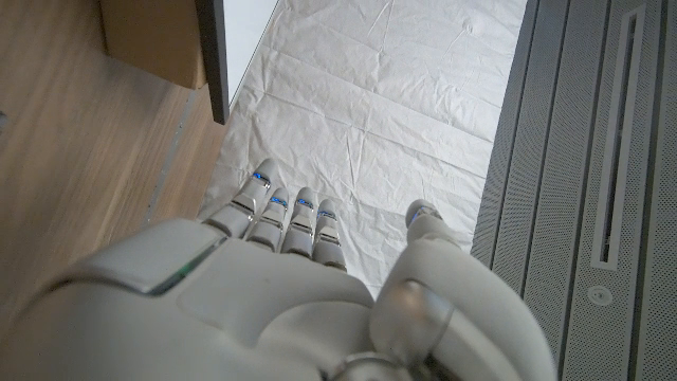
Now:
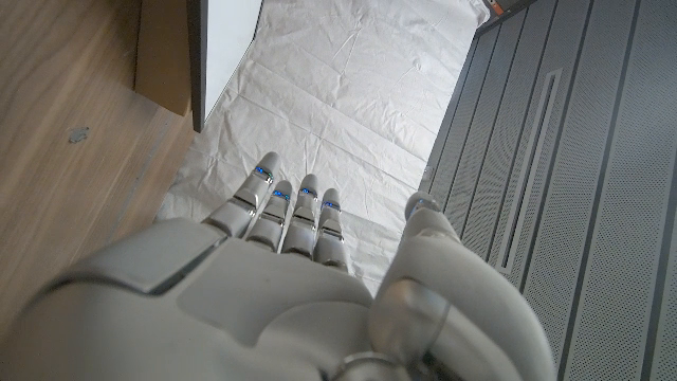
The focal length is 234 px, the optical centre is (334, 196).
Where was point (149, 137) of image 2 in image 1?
[157, 145]
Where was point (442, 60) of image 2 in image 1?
[497, 17]
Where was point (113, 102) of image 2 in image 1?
[62, 66]
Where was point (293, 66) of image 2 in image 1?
[323, 50]
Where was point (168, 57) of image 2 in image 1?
out of view
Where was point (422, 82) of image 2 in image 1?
[476, 46]
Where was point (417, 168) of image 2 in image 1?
[482, 152]
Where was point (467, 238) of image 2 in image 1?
[541, 230]
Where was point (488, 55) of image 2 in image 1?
[531, 15]
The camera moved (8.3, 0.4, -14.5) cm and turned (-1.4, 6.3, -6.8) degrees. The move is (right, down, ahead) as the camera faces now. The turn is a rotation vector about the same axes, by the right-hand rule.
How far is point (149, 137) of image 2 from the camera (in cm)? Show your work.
In image 1: (157, 145)
Lens distortion: small
Without the rotation = (157, 145) rotated by (1.4, -6.3, 6.8) degrees = (120, 109)
Parallax in x = 120 - 149 = -29 px
Pixels from centre = 120 - 334 = -214 px
Depth = (focal length * move right - pixels from centre * move ahead) / parallax = (234 * 8.3 - (-214) * (-14.5)) / (-29) = (1942.2 - 3103) / (-29) = -1160.8 / (-29) = 40.0 cm
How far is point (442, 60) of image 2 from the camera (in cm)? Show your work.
In image 1: (497, 17)
Lens distortion: small, but non-square pixels can throw off triangulation
Estimated depth ~ 105.6 cm
